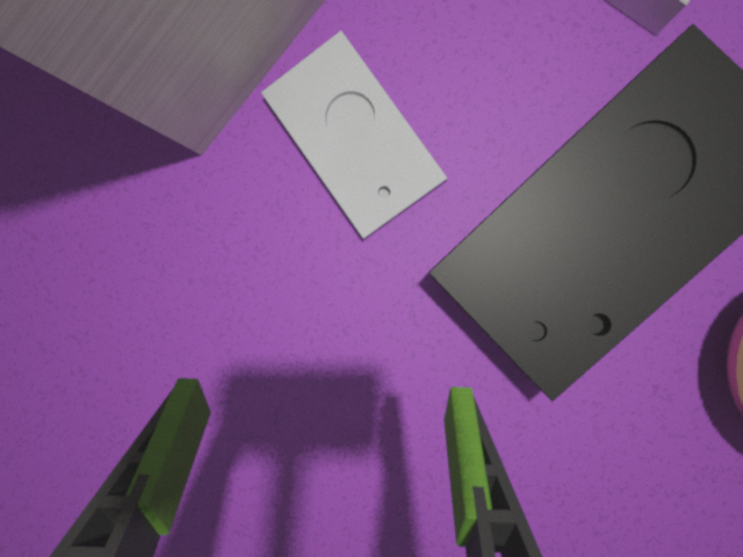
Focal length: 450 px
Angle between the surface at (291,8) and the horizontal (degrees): 90
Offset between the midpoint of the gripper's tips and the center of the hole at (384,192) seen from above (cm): 8.9
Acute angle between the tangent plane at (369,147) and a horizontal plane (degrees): 0
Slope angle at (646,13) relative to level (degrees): 90
